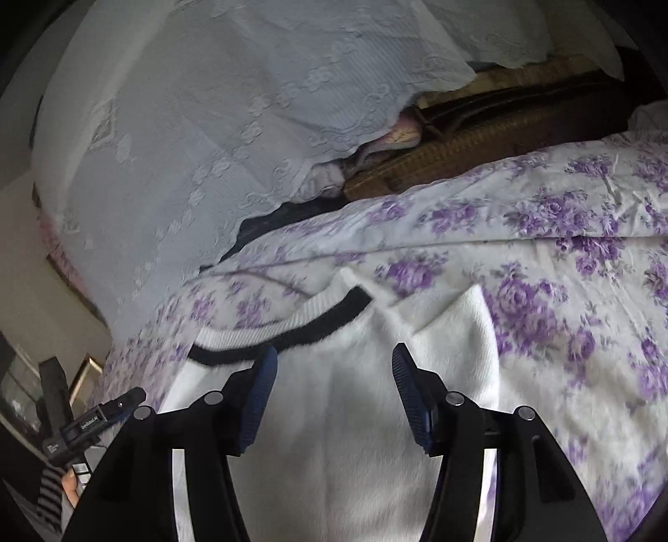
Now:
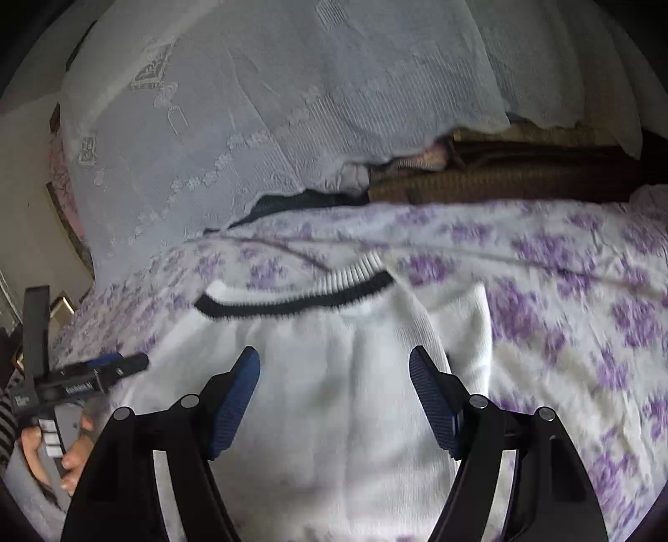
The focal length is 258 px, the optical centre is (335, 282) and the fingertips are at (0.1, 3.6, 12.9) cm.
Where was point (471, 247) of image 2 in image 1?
[458, 234]
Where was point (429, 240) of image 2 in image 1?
[405, 238]
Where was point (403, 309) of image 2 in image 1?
[384, 334]
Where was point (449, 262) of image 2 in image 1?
[434, 261]
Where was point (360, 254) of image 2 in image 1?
[335, 270]
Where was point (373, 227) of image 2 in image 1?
[344, 235]
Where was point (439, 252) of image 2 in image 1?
[422, 250]
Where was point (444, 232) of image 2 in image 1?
[422, 223]
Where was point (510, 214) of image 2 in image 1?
[500, 178]
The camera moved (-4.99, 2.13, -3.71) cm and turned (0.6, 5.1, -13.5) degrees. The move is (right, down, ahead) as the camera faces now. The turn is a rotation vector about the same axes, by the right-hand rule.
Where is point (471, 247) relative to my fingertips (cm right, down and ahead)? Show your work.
In image 1: (458, 234)
Lens distortion: too large to triangulate
Depth by eye ≈ 23.0 cm
Right of the camera ≈ 13.6 cm
Down from the camera ≈ -3.5 cm
Offset = (right, down, depth) - fingertips = (13.6, -3.5, 23.0) - (0.1, 3.6, 12.9) = (13.5, -7.1, 10.1) cm
Between the fingers? no
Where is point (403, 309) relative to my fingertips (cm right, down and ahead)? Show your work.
In image 1: (384, 334)
Lens distortion: small
Without the rotation = (384, 334) rotated by (-0.6, -5.1, 13.5) degrees = (347, 343)
Parallax in x = 347 - 403 = -56 px
Pixels from centre = 347 - 335 = 12 px
Depth = (focal length · move right - pixels from centre · move ahead) / parallax = (258 · (-4.99) - 12 · (-3.71)) / (-56) = (-1287.42 - (-44.52)) / (-56) = -1242.9 / (-56) = 22.2 cm
Right of the camera = (x - centre x) · depth / focal length = (403 - 335) · 22.2 / 258 = 5.9 cm
Down from the camera = (y - centre y) · depth / focal length = (309 - 282) · 22.2 / 258 = 2.3 cm
Offset = (right, down, depth) - fingertips = (5.9, 2.3, 22.2) - (0.1, 3.6, 12.9) = (5.8, -1.3, 9.3) cm
Between the fingers? no
